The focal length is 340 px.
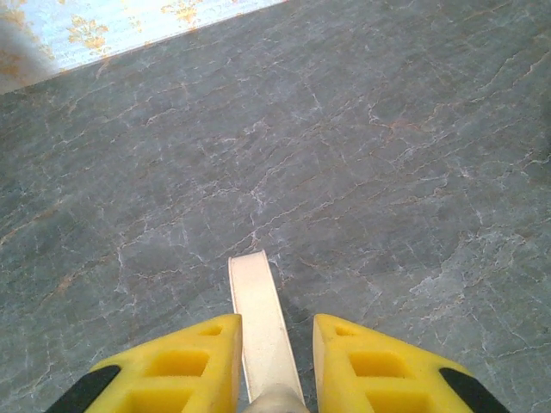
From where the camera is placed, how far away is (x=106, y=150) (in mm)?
405

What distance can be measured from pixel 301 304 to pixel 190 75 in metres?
0.327

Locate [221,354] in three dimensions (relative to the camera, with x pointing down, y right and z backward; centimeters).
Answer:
(3.1, -1.2, -6.9)

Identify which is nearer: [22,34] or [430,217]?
[430,217]

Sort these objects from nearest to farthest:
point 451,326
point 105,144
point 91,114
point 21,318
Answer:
point 451,326 < point 21,318 < point 105,144 < point 91,114

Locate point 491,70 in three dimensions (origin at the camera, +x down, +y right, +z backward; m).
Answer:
(-0.135, 0.214, -0.337)

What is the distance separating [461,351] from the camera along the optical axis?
231 millimetres

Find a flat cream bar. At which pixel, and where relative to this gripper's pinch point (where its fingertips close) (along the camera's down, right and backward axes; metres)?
[258,310], offset (0.018, -0.010, -0.074)

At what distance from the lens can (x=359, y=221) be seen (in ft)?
0.958

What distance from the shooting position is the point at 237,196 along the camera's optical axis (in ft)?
1.089

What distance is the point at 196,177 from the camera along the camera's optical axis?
35.4 centimetres

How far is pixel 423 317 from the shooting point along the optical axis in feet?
0.809

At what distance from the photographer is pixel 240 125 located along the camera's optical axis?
37.6 cm

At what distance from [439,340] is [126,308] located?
10.20 inches

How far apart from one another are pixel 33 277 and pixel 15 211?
0.331 ft

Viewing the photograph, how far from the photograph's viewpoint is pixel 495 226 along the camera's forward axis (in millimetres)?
265

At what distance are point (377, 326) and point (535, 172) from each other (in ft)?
0.610

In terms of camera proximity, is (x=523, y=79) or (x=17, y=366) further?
(x=523, y=79)
